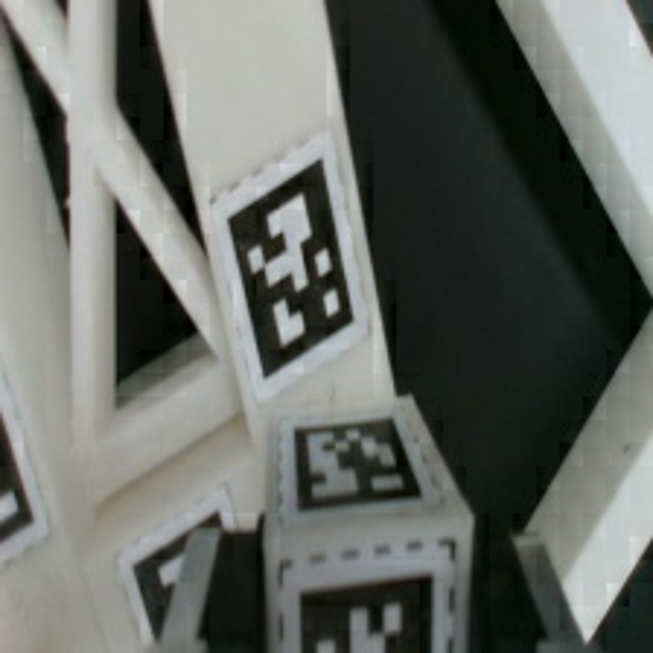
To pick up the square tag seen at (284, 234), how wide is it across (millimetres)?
28 millimetres
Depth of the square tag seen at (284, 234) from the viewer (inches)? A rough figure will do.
4 inches
